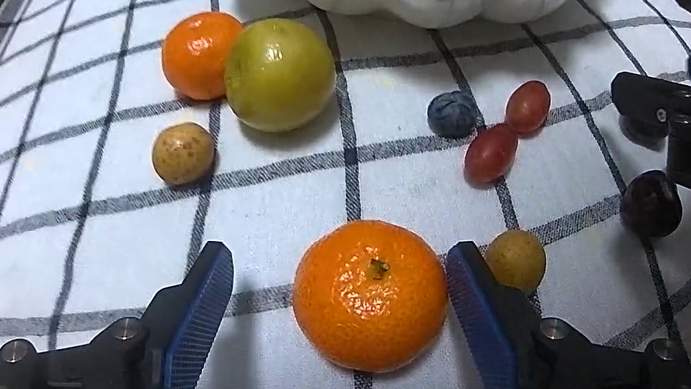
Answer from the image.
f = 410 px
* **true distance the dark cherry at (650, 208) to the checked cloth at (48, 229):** 258 mm
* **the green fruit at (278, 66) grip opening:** 46 mm
